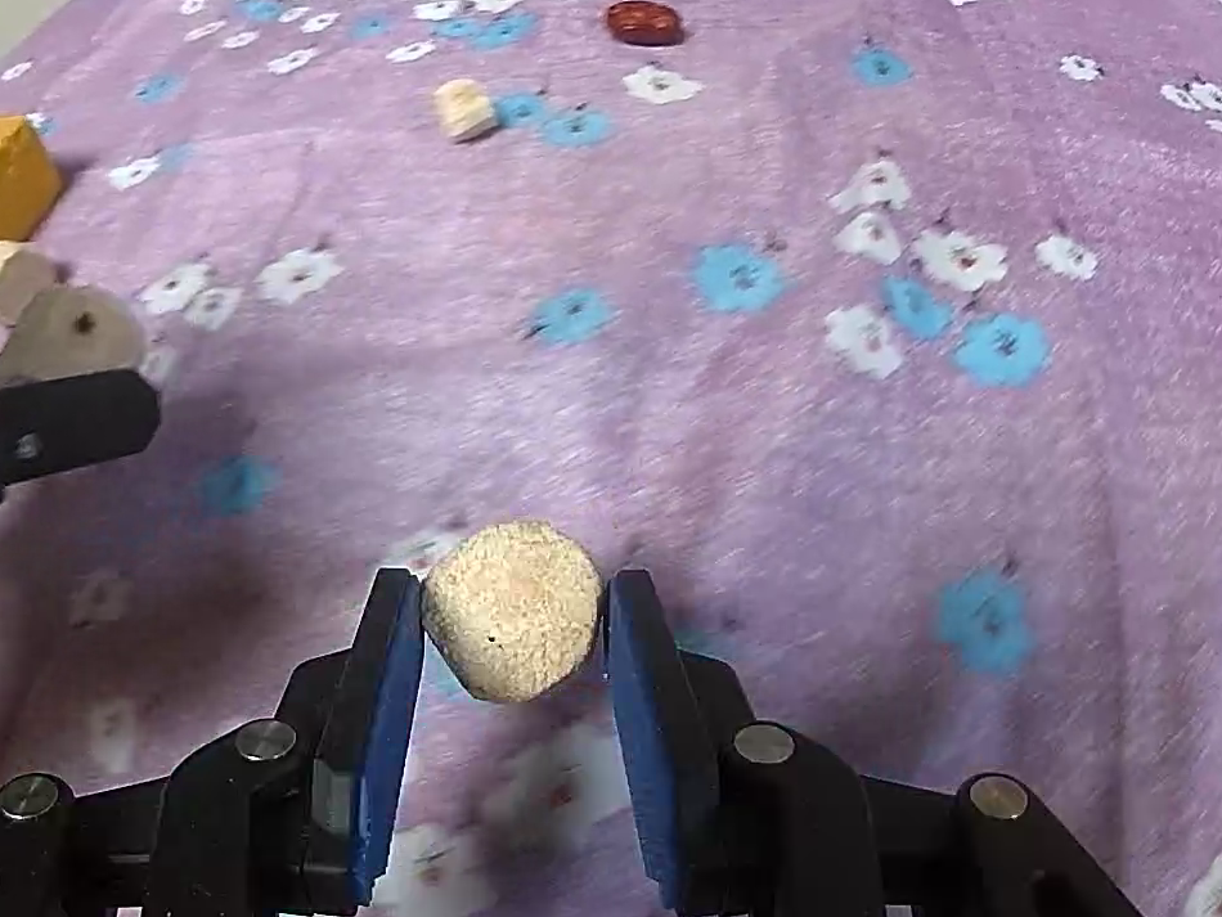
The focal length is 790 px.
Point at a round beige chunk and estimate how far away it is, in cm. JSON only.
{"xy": [512, 606], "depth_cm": 11.5}
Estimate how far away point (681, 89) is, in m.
0.253
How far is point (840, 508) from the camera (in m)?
0.150
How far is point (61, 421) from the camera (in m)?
0.143
